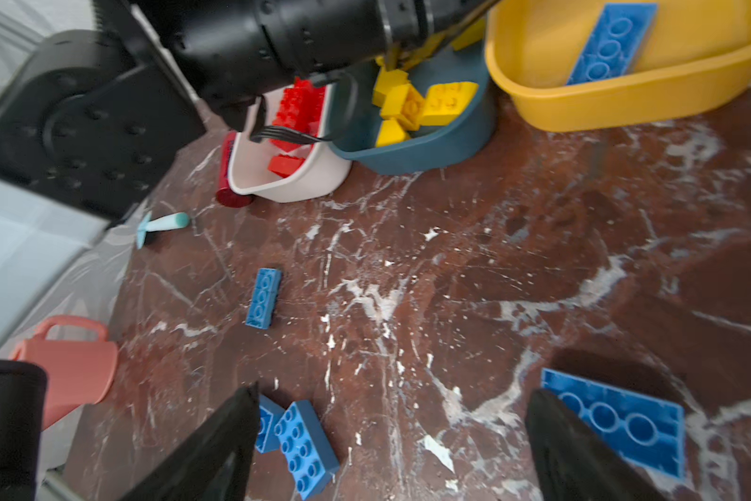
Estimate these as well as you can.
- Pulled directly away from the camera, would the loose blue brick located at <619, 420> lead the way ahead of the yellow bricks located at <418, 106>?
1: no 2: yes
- 1
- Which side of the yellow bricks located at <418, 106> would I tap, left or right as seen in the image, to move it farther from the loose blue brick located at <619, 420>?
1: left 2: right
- 2
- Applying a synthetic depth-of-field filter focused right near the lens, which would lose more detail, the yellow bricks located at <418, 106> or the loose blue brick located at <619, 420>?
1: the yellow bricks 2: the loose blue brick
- 1
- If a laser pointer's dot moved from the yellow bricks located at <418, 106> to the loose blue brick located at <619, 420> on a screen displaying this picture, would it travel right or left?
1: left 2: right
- 2
